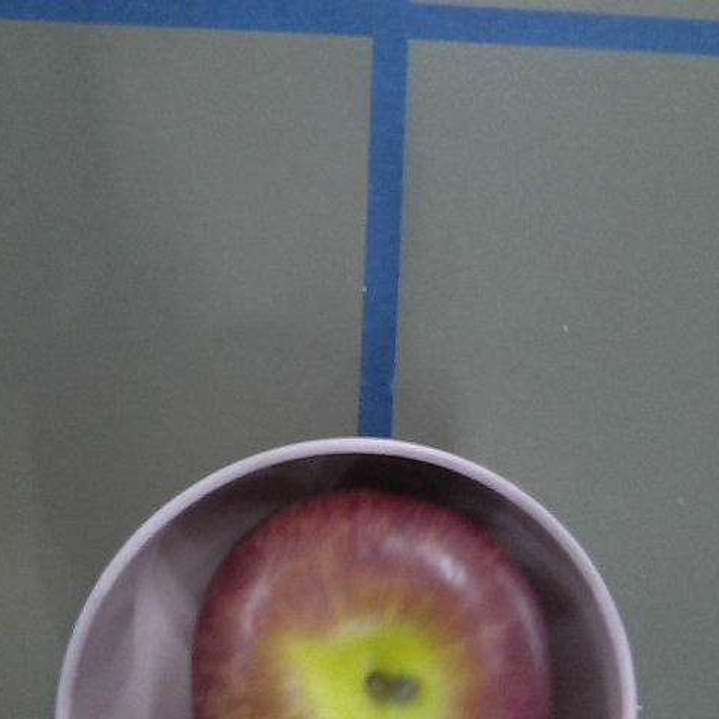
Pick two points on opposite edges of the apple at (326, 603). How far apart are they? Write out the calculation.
Real span: about 7.8 cm
Edge pixels: (202, 603), (537, 603)
Span in pixels = 537 - 202 = 335 px
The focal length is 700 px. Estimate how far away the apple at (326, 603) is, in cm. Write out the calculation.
Depth = focal length * real span / span in pixels = 700 * 7.8 / 335 = 16.3 cm
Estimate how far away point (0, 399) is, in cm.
19.0
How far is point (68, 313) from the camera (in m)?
0.190
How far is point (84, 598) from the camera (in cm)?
19.5
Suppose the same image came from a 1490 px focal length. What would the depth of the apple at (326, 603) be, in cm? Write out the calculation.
Depth = focal length * real span / span in pixels = 1490 * 7.8 / 335 = 34.7 cm
